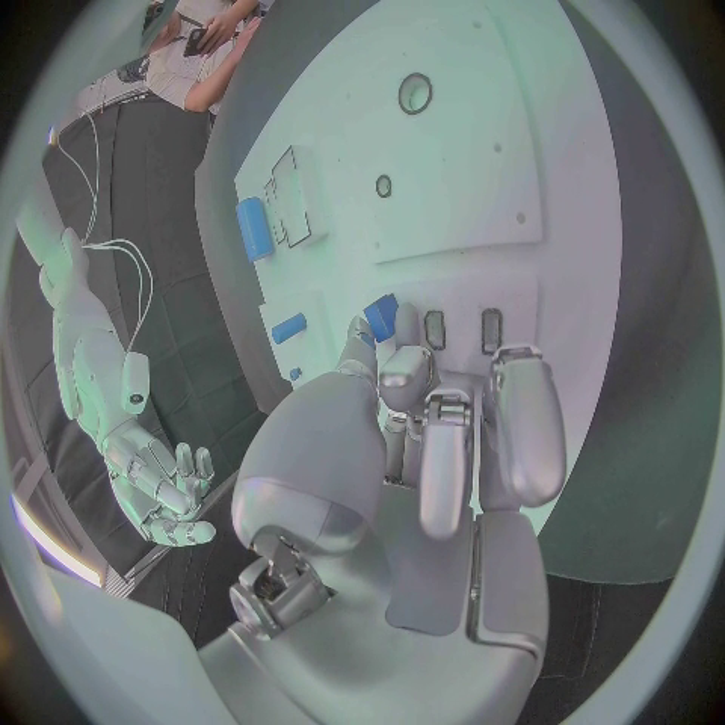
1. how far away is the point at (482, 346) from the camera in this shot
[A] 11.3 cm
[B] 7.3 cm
A
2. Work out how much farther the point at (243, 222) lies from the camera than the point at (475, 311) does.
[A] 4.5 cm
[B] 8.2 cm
B
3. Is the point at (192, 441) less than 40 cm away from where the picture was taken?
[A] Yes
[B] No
B
